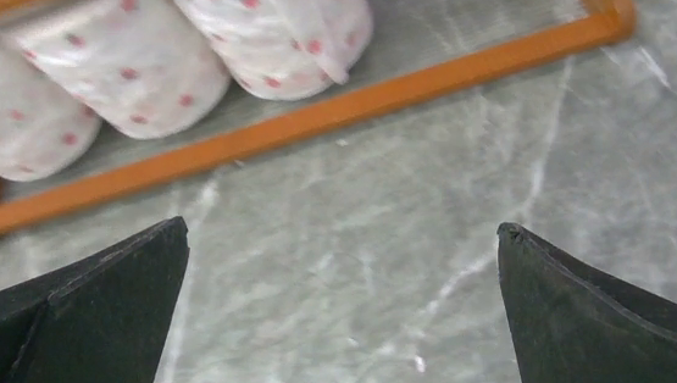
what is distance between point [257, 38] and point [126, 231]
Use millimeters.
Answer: 180 millimeters
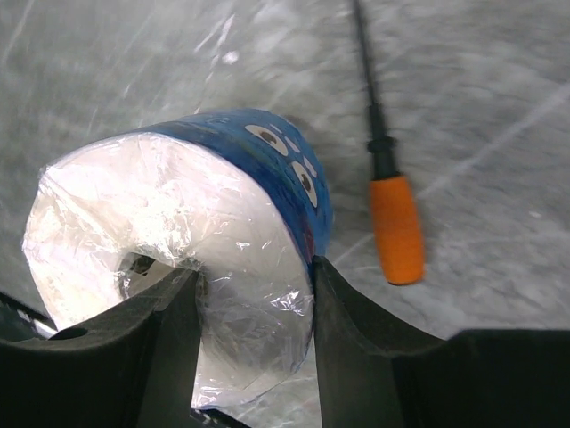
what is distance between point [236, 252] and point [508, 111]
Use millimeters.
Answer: 180 millimeters
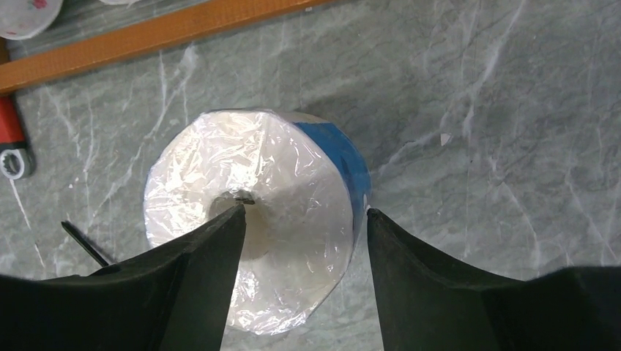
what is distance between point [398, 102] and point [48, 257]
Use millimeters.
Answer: 370 millimeters
